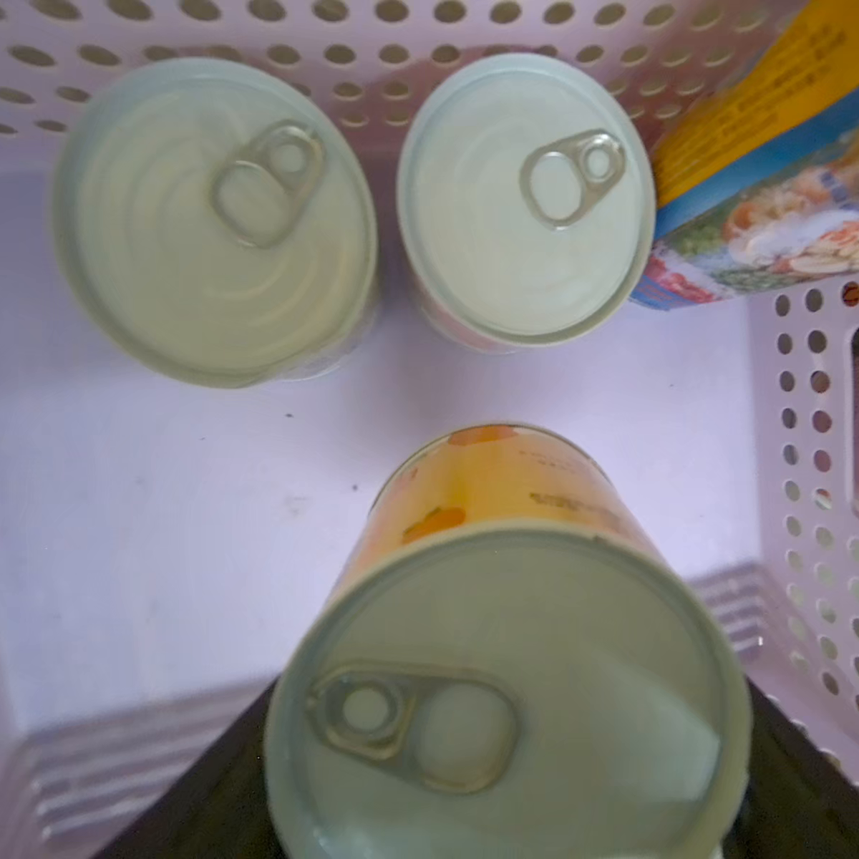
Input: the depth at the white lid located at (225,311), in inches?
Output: Roughly 4.9 inches
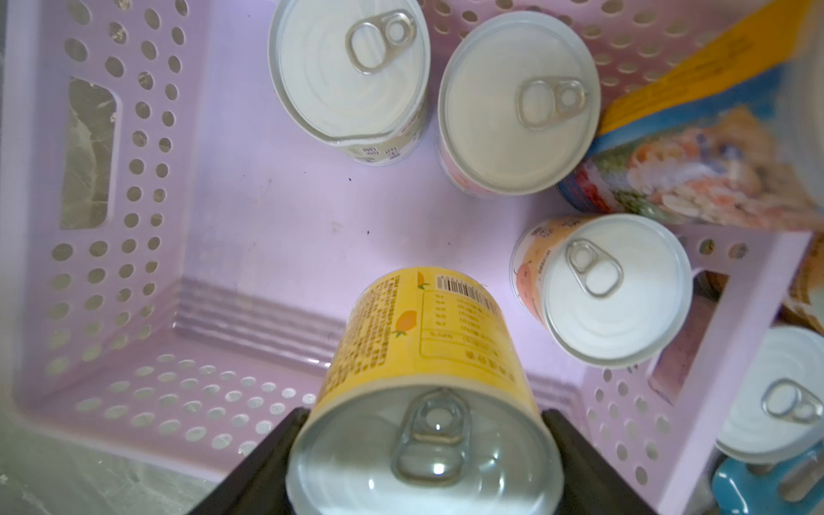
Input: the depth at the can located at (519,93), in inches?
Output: Roughly 5.4 inches
